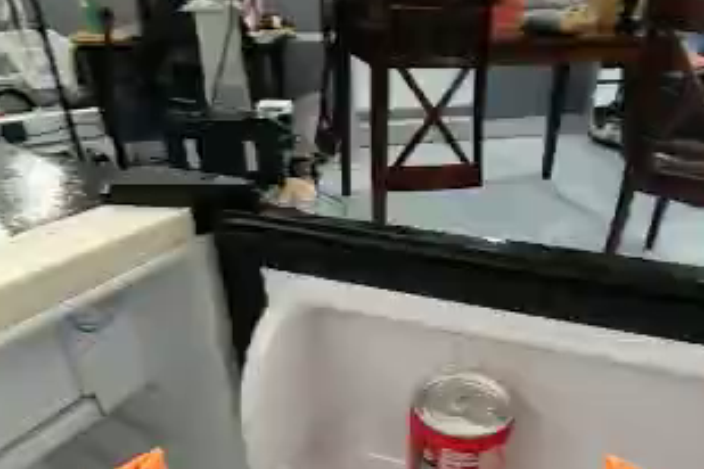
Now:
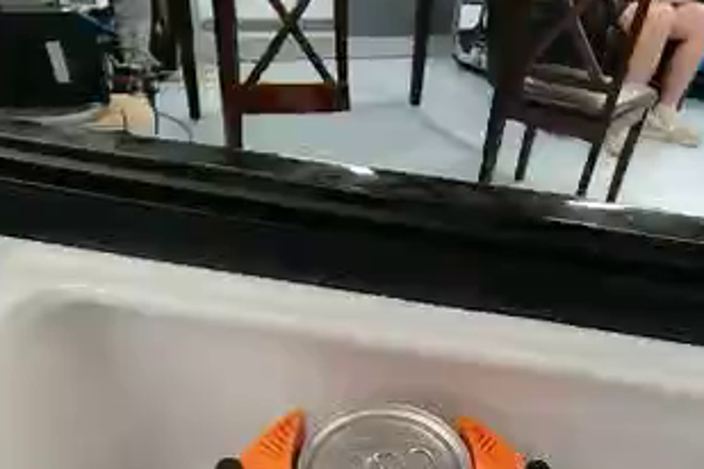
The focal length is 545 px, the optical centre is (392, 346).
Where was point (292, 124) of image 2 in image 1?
[430, 199]
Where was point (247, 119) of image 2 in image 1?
[391, 195]
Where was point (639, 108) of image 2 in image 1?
out of view
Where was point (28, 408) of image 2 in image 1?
[288, 364]
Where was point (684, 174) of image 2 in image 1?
out of view
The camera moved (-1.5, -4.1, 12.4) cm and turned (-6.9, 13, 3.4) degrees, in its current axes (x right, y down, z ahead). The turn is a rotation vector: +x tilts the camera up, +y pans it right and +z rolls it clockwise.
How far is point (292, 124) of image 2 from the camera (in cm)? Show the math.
Same point in image 1: (430, 199)
Lens distortion: small
Corrected for the turn = (430, 199) rotated by (6.9, -13, -3.4) degrees = (293, 125)
Shift in x = 293 - 292 = 1 px, too small to triangulate
Estimated depth ≈ 248.9 cm
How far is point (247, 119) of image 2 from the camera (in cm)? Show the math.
Same point in image 1: (391, 195)
Lens distortion: small
Corrected for the turn = (391, 195) rotated by (6.9, -13, -3.4) degrees = (250, 120)
Shift in x = 250 - 247 = 3 px, too small to triangulate
Estimated depth ≈ 246.9 cm
